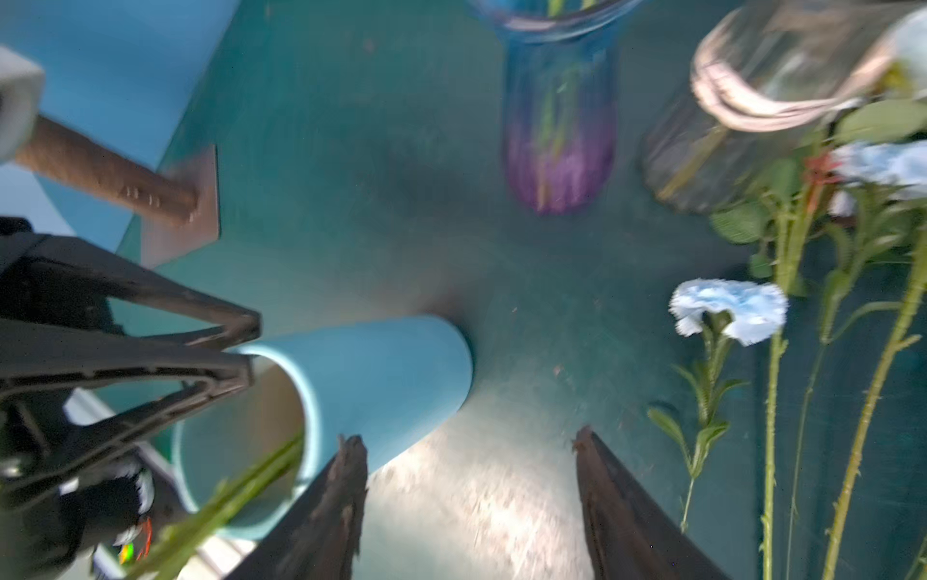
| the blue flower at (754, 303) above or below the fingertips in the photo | Above |
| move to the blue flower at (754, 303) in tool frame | 21.6 cm to the right, 3.8 cm down, 14.8 cm forward |
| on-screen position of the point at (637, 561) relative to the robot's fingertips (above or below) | Below |
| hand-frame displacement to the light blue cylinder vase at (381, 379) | 4.5 cm to the left, 3.7 cm down, 7.0 cm forward |
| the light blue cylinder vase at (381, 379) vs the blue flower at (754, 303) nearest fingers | The light blue cylinder vase |
